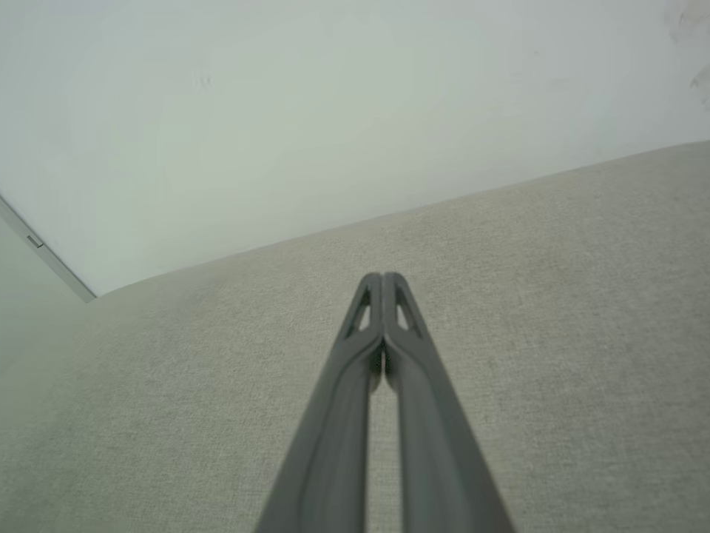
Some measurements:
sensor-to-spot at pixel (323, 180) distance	694 millimetres
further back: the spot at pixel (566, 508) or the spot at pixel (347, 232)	the spot at pixel (347, 232)
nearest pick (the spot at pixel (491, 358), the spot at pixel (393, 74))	the spot at pixel (491, 358)
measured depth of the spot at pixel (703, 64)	466 millimetres
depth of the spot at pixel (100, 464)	306 millimetres
